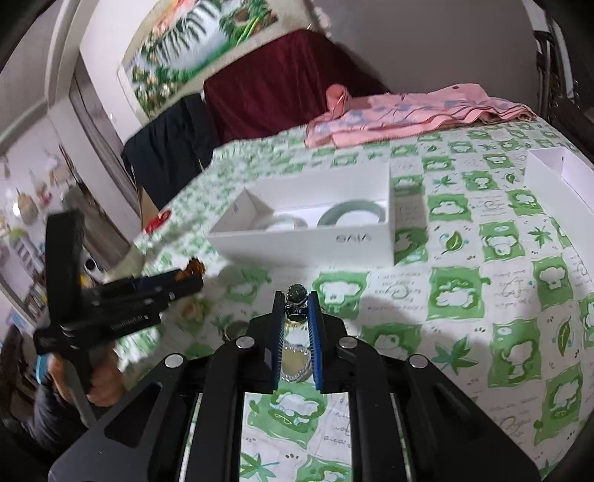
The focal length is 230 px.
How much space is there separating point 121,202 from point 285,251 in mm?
2871

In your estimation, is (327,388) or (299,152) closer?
(327,388)

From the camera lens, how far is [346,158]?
1.125 feet

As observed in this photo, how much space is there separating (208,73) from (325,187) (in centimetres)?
90.7

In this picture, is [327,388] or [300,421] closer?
[327,388]

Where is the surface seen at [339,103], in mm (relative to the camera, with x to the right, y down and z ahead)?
(113, -355, 494)

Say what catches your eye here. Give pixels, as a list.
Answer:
- silver ring (297, 301)

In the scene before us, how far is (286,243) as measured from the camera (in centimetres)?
19.5

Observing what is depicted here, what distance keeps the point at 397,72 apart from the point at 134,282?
842 mm

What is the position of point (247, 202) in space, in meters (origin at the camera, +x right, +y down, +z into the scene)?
(-0.063, -0.053, 0.294)

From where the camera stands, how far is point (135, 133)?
2.707 ft

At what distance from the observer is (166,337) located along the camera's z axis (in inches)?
8.06

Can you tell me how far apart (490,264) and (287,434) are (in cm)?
18.6

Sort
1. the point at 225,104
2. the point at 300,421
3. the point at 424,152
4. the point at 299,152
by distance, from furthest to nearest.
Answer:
the point at 225,104 → the point at 299,152 → the point at 424,152 → the point at 300,421

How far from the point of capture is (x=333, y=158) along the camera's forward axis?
356mm

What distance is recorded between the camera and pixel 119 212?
2.120 meters

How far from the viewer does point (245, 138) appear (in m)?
0.700

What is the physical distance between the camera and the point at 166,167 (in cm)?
85.9
